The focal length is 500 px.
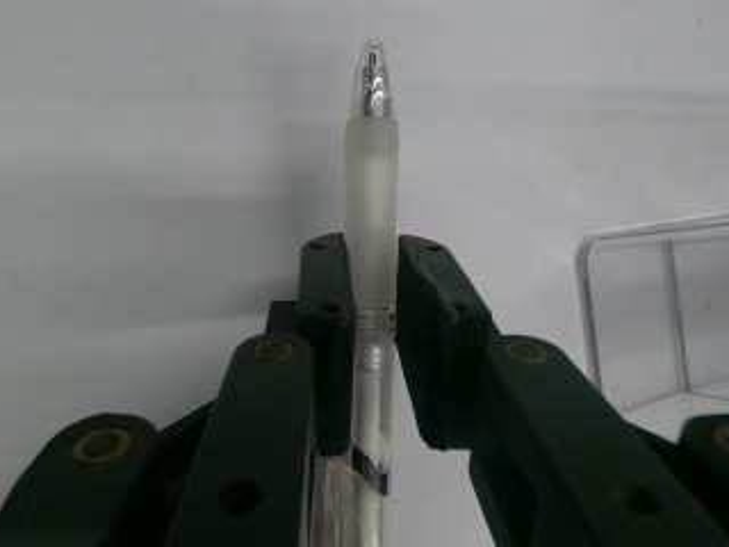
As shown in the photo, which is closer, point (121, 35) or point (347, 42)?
point (121, 35)

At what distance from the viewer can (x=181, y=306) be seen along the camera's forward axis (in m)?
0.11

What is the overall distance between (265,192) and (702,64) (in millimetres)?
178

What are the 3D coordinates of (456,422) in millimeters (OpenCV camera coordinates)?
(15, 25, 83)

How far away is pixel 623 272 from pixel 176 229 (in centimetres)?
14.3

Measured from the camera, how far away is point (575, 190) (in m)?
0.16

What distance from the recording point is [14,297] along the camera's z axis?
0.09 m

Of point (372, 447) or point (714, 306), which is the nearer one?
point (372, 447)

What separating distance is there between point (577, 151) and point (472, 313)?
0.11 meters

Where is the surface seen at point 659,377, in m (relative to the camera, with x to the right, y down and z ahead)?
(0.103, 0.036, 0.178)

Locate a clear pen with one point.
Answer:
(372, 194)

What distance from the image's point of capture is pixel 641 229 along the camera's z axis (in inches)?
6.88

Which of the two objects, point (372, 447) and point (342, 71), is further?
point (342, 71)

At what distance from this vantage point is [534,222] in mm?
153

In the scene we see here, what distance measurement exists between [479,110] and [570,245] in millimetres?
52

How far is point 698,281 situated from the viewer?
0.616ft

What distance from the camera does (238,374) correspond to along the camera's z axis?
0.221 ft

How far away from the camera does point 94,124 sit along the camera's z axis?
0.10m
